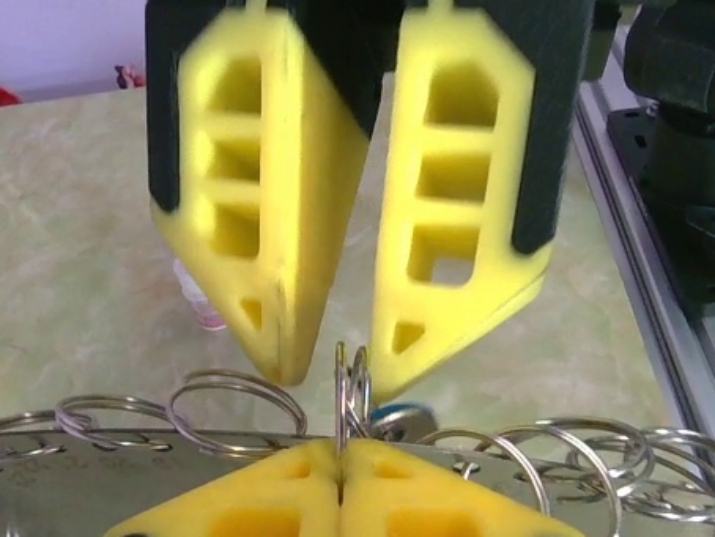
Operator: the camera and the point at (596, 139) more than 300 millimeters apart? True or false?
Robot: true
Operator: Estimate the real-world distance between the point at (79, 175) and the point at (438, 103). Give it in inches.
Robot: 21.5 inches
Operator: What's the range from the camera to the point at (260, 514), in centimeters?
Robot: 7.3 centimeters
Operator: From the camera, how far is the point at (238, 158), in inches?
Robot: 4.3 inches
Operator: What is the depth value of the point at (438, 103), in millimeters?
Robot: 95 millimeters
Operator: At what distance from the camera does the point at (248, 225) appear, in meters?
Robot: 0.113 meters
